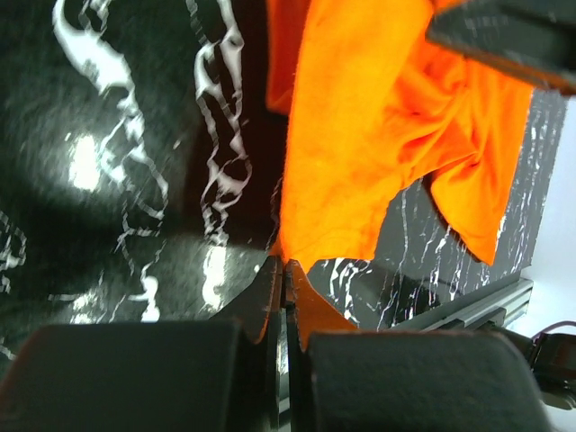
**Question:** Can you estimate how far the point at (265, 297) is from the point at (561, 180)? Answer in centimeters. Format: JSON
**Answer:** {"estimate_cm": 80.2}

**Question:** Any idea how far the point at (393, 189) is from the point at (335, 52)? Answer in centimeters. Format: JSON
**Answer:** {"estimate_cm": 12.7}

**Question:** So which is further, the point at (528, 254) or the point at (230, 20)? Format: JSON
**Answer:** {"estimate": "point at (528, 254)"}

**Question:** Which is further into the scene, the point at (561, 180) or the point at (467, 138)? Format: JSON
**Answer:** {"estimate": "point at (561, 180)"}

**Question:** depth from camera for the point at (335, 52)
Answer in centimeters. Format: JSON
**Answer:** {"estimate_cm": 18.4}

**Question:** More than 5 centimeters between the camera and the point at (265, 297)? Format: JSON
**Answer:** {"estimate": true}

